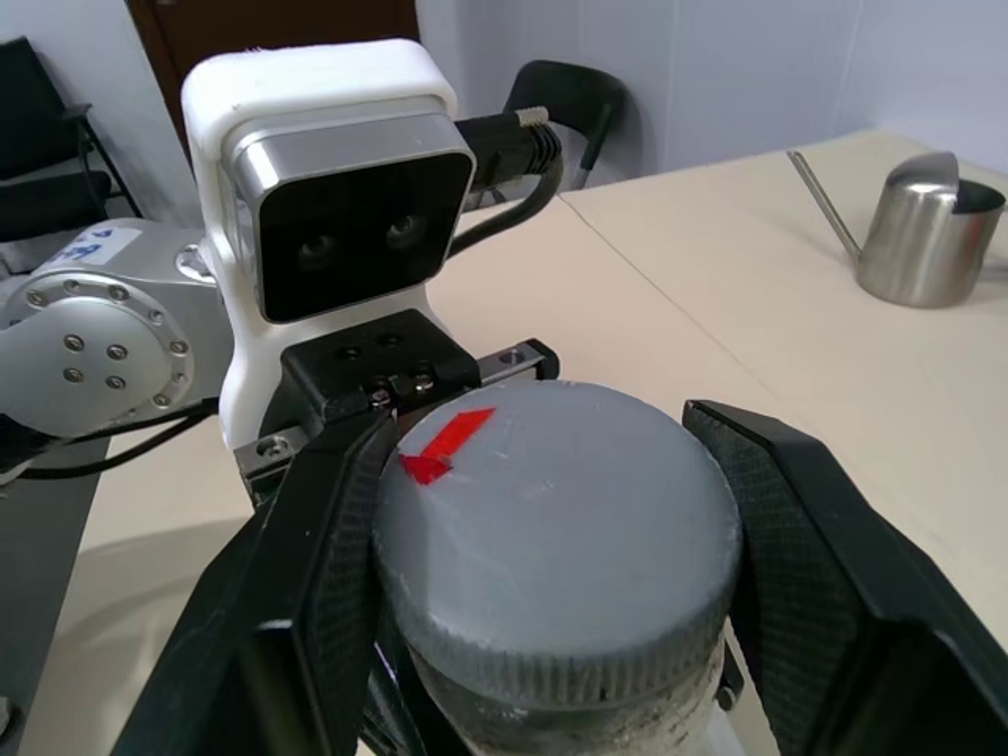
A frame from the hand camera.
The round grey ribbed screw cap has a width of 4.4 cm.
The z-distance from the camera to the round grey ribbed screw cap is 7.3 cm.
